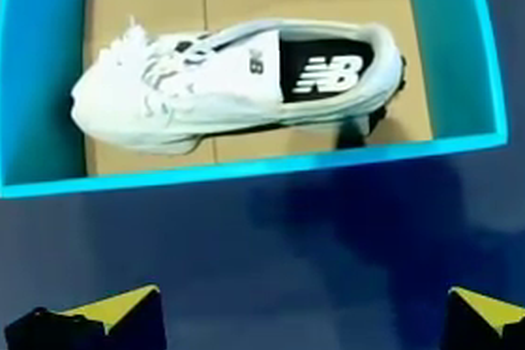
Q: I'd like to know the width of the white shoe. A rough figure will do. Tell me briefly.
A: The span of the white shoe from edge to edge is 8 cm.
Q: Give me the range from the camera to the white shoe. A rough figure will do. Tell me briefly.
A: The white shoe has a depth from the camera of 27 cm.
